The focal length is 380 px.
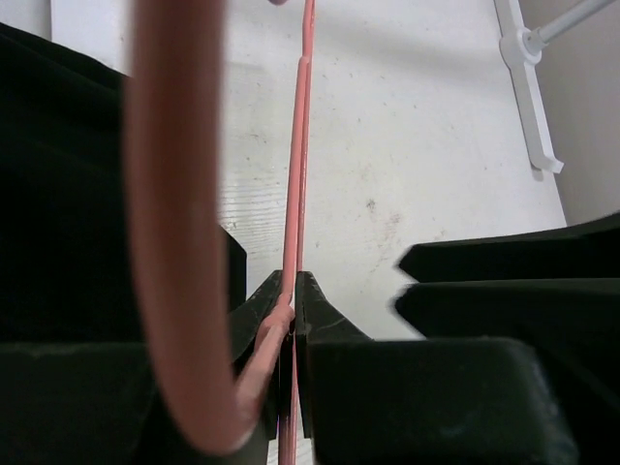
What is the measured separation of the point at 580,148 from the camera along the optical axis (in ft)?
1.867

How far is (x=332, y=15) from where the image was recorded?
13.98 inches

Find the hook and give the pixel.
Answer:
(170, 243)

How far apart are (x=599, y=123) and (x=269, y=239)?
553mm

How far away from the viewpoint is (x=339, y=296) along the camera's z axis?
0.296m

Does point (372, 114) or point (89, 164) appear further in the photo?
point (372, 114)

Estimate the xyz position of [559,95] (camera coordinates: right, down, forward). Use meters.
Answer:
(0.385, -0.222, 0.584)

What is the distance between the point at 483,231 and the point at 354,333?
15.10 inches

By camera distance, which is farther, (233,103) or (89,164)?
(233,103)

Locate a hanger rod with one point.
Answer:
(301, 145)

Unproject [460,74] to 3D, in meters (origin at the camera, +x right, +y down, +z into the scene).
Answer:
(0.182, -0.201, 0.460)

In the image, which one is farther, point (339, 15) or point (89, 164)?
point (339, 15)

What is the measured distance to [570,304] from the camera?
0.110m

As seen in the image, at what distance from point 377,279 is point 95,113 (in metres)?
0.234

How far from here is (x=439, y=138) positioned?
40.9 cm

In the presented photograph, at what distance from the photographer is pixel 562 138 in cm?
58.6

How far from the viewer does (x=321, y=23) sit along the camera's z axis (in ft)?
1.128

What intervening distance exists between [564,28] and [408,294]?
55.0 centimetres

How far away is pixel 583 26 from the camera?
1.809 ft
